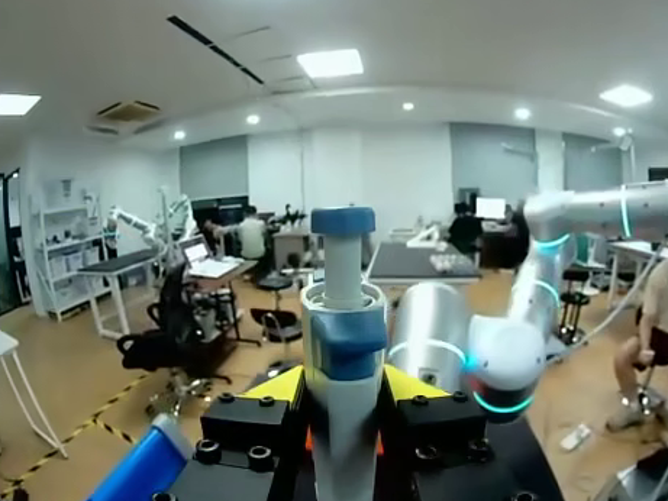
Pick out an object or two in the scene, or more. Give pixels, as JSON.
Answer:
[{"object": "pipette", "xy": [344, 327]}]

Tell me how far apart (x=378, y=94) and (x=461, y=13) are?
6.424 feet

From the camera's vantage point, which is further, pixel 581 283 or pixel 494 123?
pixel 494 123

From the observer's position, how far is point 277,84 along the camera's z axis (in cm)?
326.4

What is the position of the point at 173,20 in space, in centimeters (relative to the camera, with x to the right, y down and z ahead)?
(-114.9, -162.7, 149.7)

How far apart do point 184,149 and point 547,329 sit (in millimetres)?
6575

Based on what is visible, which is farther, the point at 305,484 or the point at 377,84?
the point at 377,84

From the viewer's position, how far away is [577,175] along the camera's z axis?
4.549 metres

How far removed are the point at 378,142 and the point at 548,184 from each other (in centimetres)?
336.3

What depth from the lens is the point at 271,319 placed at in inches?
72.24

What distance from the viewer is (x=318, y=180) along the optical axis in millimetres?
5236

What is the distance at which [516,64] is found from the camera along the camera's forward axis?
2368 mm

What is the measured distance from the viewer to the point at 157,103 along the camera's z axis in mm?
3099

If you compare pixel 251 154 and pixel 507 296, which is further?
pixel 251 154

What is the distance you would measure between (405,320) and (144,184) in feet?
19.529

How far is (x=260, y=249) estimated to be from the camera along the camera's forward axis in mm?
4395

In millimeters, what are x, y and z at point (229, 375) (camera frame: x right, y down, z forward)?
(-781, 931, 2068)

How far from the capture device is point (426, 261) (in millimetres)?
2126
